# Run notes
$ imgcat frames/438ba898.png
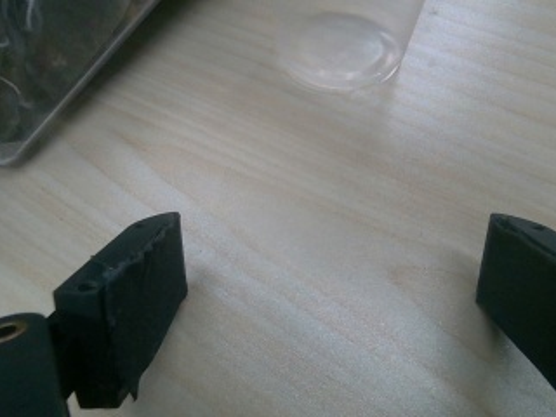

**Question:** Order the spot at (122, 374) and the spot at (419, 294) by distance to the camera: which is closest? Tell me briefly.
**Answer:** Closer: the spot at (122, 374)

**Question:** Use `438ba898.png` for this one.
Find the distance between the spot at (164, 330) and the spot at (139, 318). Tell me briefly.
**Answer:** 0.4 inches

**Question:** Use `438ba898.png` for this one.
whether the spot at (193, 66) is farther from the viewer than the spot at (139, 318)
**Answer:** Yes.

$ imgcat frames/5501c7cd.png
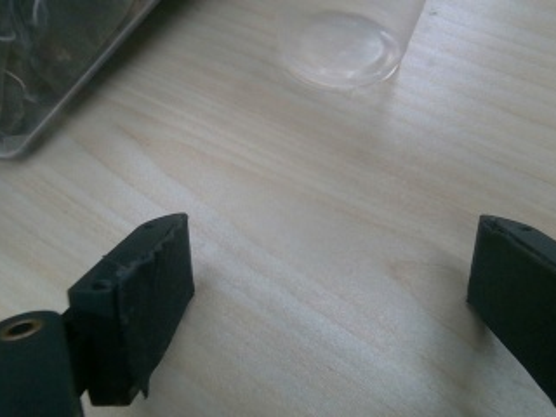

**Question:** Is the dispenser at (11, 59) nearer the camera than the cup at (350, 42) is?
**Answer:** Yes.

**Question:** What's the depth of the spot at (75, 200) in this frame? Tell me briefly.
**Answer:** Its depth is about 4.6 inches.

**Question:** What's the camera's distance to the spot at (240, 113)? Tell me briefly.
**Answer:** The spot at (240, 113) sits about 5.2 inches away.

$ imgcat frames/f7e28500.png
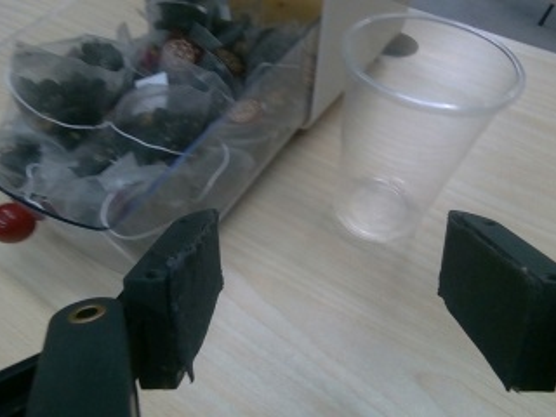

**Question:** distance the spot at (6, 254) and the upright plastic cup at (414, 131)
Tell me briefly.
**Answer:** It's about 7.8 inches.

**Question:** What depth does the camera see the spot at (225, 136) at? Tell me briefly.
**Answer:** Around 6.5 inches.

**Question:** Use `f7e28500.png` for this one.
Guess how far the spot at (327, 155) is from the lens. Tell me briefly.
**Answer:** 9.4 inches from the camera.

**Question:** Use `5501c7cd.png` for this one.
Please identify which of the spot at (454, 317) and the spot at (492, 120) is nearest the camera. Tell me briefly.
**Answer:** The spot at (454, 317) sits closer.

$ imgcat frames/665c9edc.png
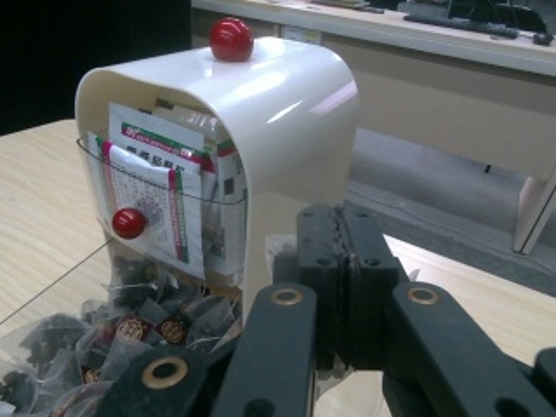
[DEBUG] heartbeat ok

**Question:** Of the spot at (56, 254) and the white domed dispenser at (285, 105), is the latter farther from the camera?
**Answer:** No.

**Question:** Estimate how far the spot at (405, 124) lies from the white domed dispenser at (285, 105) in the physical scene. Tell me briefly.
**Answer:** It's about 55.4 inches.

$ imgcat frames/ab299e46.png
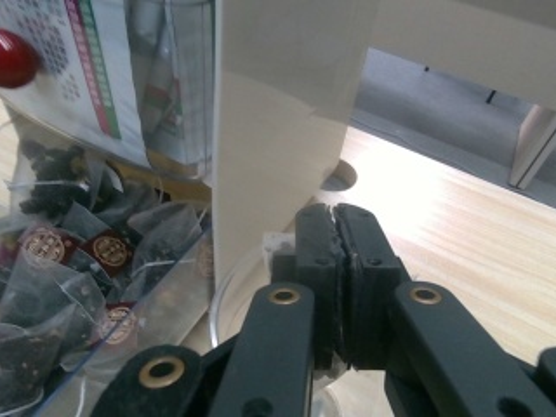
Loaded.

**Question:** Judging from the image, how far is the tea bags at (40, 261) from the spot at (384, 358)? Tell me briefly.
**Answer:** approx 5.7 inches

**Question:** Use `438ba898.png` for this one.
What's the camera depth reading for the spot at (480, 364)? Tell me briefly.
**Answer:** Depth: 3.5 inches.

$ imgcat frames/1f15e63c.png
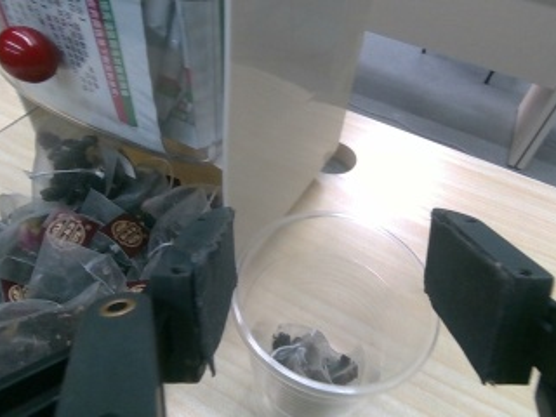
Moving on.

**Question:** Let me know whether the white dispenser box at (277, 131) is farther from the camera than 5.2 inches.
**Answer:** Yes.

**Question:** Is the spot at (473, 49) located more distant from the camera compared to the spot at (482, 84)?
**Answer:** No.

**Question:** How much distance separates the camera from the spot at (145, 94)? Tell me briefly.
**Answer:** The depth is 5.1 inches.

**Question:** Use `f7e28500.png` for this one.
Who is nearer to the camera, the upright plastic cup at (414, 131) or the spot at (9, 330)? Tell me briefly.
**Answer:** The closer one is the upright plastic cup at (414, 131).

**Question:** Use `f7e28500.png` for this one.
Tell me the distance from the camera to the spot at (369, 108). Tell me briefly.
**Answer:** Depth: 5.4 inches.

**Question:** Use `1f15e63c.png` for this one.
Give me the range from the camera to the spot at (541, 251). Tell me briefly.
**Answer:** Its depth is about 10.8 inches.

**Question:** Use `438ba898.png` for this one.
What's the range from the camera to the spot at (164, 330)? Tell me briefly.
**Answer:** Maybe 3.1 inches.

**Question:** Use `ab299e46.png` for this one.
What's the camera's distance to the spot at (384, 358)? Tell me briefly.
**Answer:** It's roughly 3.1 inches from the lens.

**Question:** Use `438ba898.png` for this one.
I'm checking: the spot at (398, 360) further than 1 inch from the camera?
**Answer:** Yes.

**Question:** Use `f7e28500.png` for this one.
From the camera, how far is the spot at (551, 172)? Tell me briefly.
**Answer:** 9.3 inches from the camera.

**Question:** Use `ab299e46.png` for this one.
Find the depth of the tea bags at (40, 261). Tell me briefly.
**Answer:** 6.3 inches, roughly.

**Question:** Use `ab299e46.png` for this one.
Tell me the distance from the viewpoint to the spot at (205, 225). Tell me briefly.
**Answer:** 7.0 inches.

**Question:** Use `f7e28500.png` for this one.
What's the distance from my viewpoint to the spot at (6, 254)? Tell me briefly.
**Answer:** The spot at (6, 254) sits about 7.5 inches away.

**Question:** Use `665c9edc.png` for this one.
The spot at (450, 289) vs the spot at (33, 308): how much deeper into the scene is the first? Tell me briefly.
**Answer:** Just about 5.3 inches.

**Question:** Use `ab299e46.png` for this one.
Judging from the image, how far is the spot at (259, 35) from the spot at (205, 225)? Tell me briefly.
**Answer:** Looks like 3.6 inches.

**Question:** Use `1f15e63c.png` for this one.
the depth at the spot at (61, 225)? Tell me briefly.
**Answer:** That's 6.9 inches.

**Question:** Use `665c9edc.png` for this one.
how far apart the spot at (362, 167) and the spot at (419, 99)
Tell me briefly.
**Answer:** Roughly 26.2 inches in a straight line.

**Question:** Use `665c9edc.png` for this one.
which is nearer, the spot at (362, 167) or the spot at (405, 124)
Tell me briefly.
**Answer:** The spot at (405, 124) is nearer the lens.

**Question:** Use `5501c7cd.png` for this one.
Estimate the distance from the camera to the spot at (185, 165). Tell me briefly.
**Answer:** 4.8 inches, roughly.

